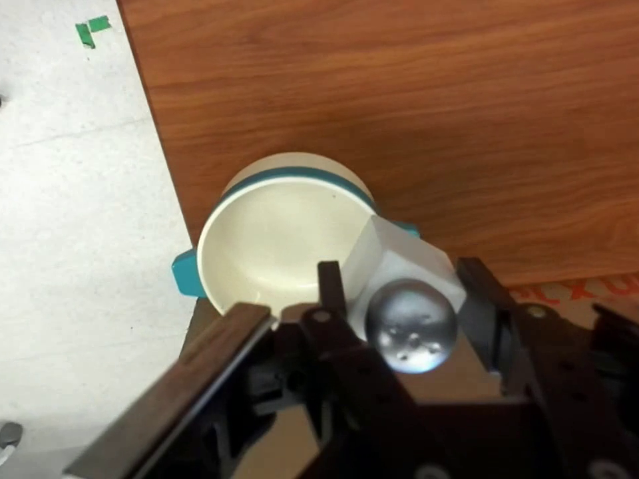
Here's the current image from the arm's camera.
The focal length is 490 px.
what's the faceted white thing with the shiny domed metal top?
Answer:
It looks like a salt or pepper shaker.
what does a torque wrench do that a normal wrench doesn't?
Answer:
It lets you tighten a fastener to a specific torque.
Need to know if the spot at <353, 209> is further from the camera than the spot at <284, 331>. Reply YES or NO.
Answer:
YES
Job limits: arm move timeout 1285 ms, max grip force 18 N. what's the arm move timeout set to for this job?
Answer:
The arm move timeout is 1285 ms.
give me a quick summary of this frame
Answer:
A dark gripper holds a white faceted shaker with a domed silver top near an open cream pot with teal handles, with a wood-grain surface behind.
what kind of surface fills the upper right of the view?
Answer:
A reddish-brown wood-grain surface.
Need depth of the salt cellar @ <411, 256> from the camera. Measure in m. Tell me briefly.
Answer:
0.163 m.
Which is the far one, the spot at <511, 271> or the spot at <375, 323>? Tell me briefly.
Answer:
The spot at <511, 271>.
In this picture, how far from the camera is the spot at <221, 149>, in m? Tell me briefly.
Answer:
Around 0.333 m.
